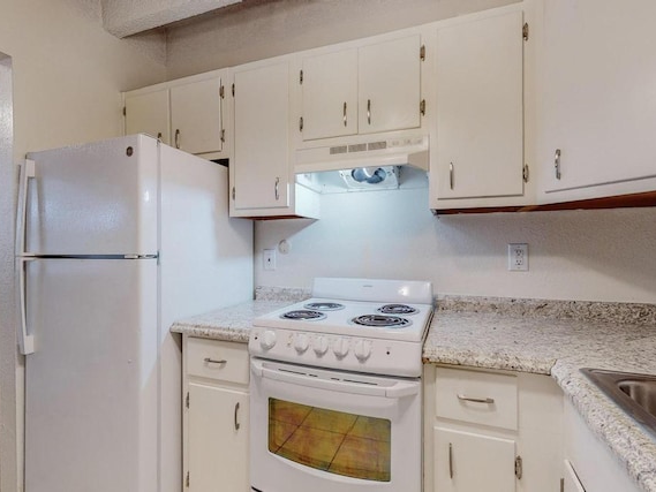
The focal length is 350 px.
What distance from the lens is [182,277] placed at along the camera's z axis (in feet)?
5.28

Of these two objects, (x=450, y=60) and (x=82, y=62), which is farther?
(x=82, y=62)

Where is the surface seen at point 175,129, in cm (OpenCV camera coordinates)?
(-88, -67, 204)

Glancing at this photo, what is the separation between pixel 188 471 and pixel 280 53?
7.61ft

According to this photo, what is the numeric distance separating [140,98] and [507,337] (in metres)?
2.34

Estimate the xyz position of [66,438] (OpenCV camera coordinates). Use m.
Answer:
(-1.15, 0.85, 1.57)

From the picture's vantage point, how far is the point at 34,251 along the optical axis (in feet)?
5.46

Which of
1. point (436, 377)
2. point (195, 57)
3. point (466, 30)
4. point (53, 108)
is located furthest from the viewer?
point (195, 57)

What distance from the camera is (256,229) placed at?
2217mm

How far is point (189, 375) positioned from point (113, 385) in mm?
287

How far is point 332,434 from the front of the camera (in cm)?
127

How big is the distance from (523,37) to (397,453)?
165 cm

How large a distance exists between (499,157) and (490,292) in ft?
2.19

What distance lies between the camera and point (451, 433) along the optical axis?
1143 millimetres

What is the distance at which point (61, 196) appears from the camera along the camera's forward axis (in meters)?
1.60

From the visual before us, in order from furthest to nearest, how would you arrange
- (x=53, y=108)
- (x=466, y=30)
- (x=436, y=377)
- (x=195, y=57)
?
1. (x=195, y=57)
2. (x=53, y=108)
3. (x=466, y=30)
4. (x=436, y=377)

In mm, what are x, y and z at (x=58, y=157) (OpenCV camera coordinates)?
(-1215, -400, 1608)

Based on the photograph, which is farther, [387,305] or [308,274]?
[308,274]

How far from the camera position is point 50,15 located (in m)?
1.85

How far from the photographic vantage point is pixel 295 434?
4.37 feet

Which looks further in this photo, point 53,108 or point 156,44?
point 156,44

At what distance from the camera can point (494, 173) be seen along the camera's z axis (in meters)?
1.44

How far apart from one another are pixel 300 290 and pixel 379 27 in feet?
5.16
